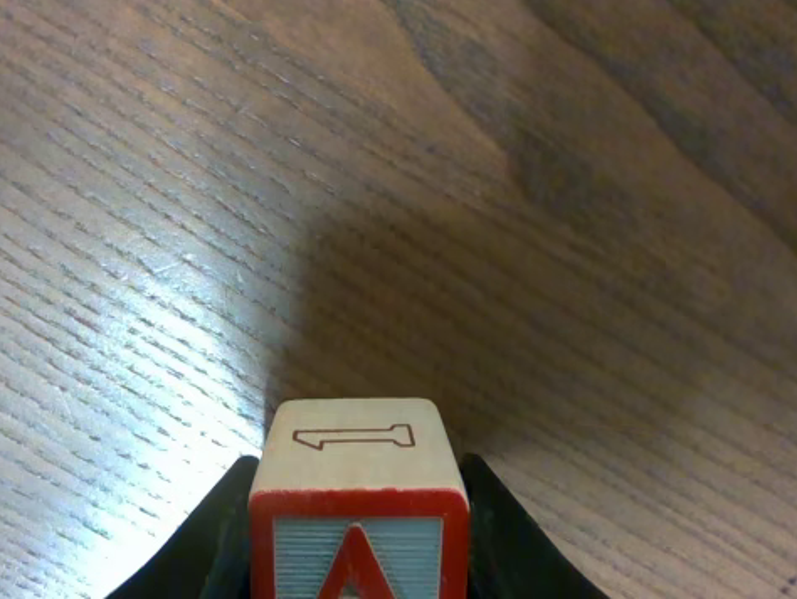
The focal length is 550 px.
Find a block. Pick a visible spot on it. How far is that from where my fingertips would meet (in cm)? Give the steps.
Where the fingertips would meet: at (341, 490), depth ≈ 9.5 cm
Block: at (360, 507), depth ≈ 7.0 cm
Ahead = object depth − fingertip depth = 7.0 − 9.5 = -2.5 cm
Right of the fingertips ≈ 0.3 cm
Down from the fingertips ≈ -0.7 cm
Total distance = √(ahead² + right² + down²) = √((-2.5)² + 0.3² + (-0.7)²) = 2.6 cm
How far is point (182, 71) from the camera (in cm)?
8.9
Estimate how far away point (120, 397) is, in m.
0.102
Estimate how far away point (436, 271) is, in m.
0.096
